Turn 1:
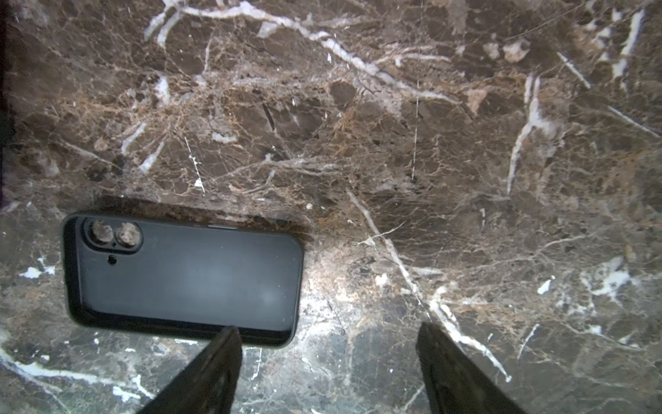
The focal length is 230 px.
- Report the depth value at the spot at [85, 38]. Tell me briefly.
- The depth is 0.143 metres.
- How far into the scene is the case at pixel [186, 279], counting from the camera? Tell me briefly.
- Approximately 0.157 metres.
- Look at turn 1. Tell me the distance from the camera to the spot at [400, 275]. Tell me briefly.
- The spot at [400, 275] sits about 0.158 metres away.
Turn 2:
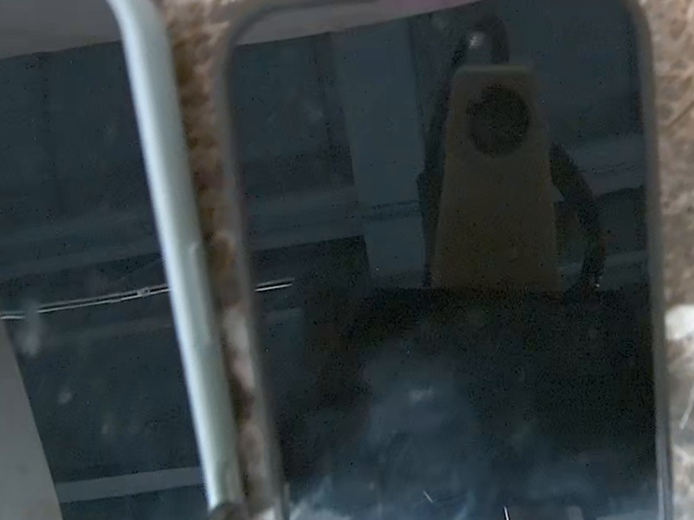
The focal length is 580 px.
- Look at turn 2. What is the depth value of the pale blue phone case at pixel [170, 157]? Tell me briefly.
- I'd say 0.107 metres.
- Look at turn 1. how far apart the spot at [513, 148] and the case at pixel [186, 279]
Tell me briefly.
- My estimate is 0.231 metres.
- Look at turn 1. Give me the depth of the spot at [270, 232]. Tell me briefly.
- 0.150 metres or so.
